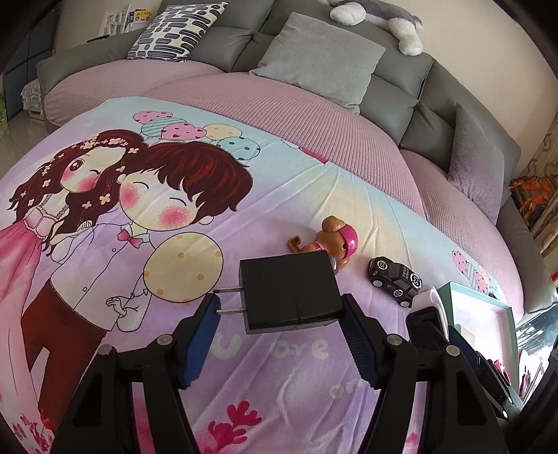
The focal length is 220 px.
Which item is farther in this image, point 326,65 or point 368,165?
point 326,65

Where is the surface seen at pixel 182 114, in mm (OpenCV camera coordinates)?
(-158, -188, 299)

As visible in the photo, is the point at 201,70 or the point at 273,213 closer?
the point at 273,213

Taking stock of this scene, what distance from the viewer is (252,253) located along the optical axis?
18.1 centimetres

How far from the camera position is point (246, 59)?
73.2 centimetres

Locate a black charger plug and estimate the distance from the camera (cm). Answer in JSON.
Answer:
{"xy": [288, 291], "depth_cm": 10.5}

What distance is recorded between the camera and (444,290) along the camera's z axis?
0.663 ft

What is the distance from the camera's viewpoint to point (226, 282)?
0.522 ft

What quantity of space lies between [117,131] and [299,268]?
0.305 metres

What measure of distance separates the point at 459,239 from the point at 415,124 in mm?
589

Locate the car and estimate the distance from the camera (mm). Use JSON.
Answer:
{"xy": [394, 277], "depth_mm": 189}

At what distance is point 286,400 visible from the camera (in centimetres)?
11.4

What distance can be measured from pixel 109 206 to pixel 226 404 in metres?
0.196

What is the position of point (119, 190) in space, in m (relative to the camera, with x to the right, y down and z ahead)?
(-0.159, -0.039, 0.172)

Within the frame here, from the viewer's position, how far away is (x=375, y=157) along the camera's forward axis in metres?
0.448

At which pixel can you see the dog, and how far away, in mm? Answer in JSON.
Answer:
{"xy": [335, 239], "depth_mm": 180}

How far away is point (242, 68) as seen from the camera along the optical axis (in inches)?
29.72

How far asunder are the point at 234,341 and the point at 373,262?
6.07 inches

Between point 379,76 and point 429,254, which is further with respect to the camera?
point 379,76

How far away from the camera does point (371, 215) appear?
0.890ft
